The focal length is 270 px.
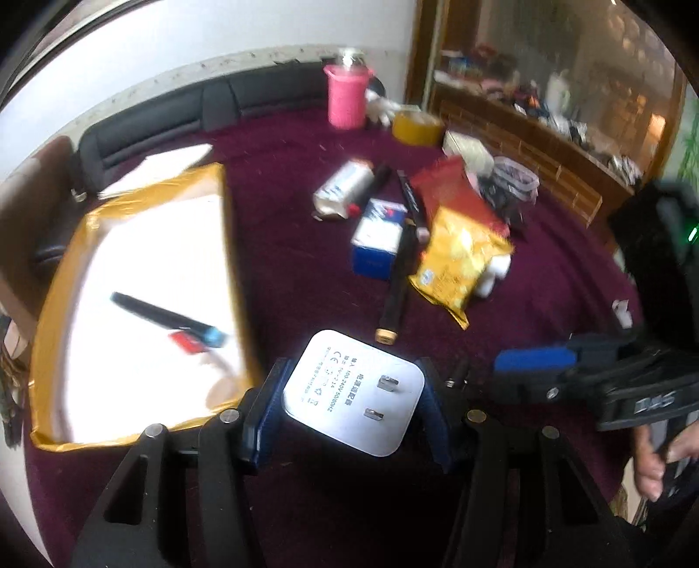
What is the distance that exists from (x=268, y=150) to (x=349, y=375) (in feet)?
1.413

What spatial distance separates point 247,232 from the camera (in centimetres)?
26.4

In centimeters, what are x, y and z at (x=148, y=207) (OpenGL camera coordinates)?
(-27.6, 12.0, -27.4)

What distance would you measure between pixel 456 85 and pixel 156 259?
1431 millimetres

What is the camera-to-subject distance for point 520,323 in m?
0.216

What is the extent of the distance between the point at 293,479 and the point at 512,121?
1.256 meters

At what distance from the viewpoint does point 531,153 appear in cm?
77.3

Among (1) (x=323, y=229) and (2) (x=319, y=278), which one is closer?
(2) (x=319, y=278)

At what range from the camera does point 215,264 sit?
0.231 metres

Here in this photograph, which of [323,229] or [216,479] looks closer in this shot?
[216,479]

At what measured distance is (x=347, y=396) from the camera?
10.3 cm

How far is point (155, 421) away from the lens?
13.7 cm

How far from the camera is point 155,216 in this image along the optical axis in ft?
0.902

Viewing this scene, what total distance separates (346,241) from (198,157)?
363 millimetres

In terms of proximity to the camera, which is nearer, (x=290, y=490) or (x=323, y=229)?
(x=290, y=490)

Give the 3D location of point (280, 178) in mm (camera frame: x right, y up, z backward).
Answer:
(-98, 163, -338)

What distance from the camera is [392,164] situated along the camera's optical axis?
38.9 cm

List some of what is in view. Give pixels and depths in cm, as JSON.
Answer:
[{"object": "red packet", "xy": [455, 192], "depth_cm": 26.6}, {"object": "black pen", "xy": [153, 313], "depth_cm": 17.7}, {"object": "red-capped bottle", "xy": [186, 341], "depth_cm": 14.6}, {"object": "gold box", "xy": [227, 245], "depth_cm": 19.9}, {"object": "yellow snack bag", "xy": [459, 262], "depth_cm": 19.2}, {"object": "blue-and-white carton", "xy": [380, 245], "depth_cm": 21.2}]
